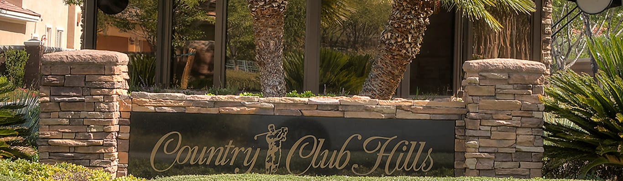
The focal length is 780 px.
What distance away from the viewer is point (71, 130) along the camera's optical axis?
739 centimetres

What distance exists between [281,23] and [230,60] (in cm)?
252

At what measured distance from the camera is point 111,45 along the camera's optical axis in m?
15.0

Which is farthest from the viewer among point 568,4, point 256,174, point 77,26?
point 77,26

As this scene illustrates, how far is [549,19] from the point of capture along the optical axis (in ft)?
45.1

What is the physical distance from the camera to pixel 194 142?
7392 mm

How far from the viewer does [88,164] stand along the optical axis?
7.45 metres

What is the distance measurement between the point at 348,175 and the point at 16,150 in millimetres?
3153

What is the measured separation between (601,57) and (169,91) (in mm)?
7478

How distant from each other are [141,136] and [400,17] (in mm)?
3519

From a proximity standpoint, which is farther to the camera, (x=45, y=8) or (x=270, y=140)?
(x=45, y=8)

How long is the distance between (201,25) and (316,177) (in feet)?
25.4

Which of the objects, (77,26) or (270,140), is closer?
(270,140)

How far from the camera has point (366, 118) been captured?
724 cm

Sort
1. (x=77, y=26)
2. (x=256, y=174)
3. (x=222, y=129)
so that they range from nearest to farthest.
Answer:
(x=256, y=174) < (x=222, y=129) < (x=77, y=26)

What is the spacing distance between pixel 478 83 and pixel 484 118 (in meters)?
0.33

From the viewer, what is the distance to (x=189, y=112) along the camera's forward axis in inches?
293

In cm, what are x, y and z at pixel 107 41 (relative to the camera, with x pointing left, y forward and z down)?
(384, 1499, -92)

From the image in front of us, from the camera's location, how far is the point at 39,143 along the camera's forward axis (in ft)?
24.6

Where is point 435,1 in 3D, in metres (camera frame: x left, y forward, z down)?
(-1.51, 9.44, -1.09)

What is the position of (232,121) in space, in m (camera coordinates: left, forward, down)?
(0.73, 7.34, 0.29)

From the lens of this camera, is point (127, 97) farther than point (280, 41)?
No

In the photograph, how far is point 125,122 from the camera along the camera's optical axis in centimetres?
752
